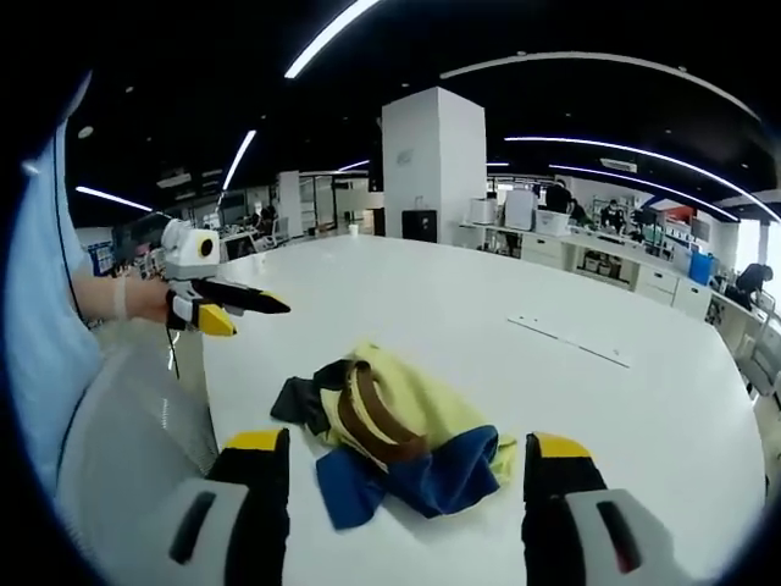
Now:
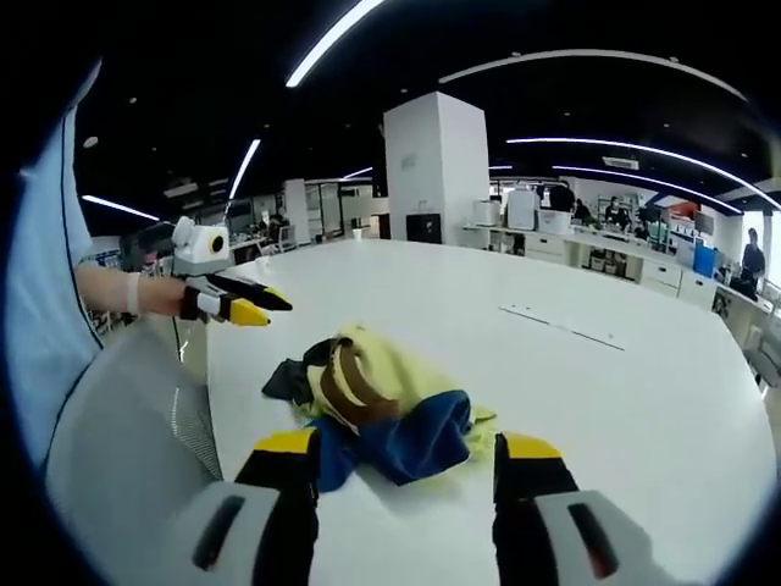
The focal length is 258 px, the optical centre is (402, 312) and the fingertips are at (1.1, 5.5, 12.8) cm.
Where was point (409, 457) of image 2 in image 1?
[440, 494]
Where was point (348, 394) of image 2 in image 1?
[370, 426]
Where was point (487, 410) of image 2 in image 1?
[508, 437]
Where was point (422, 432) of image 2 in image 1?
[454, 470]
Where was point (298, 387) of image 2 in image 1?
[311, 412]
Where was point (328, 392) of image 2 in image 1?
[347, 421]
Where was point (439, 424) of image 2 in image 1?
[471, 461]
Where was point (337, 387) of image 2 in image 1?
[357, 417]
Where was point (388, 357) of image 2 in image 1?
[409, 384]
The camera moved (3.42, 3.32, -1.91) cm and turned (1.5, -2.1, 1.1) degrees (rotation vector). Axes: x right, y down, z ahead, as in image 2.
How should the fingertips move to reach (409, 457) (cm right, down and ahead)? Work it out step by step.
In image 1: (440, 494)
Lens distortion: too large to triangulate
Depth ≈ 18.4 cm
Right of the camera ≈ 0.5 cm
Down from the camera ≈ 11.7 cm
From the fingertips = (right, down, depth) - fingertips = (0.5, 11.7, 18.4) - (1.1, 5.5, 12.8) = (-0.6, 6.2, 5.6) cm
Between the fingers? no
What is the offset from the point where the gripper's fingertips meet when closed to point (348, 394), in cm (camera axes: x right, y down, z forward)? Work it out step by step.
In image 1: (370, 426)
Lens distortion: too large to triangulate
Depth ≈ 23.9 cm
Right of the camera ≈ -5.3 cm
Down from the camera ≈ 8.1 cm
From the fingertips = (right, down, depth) - fingertips = (-5.3, 8.1, 23.9) - (1.1, 5.5, 12.8) = (-6.4, 2.6, 11.1) cm
Between the fingers? no
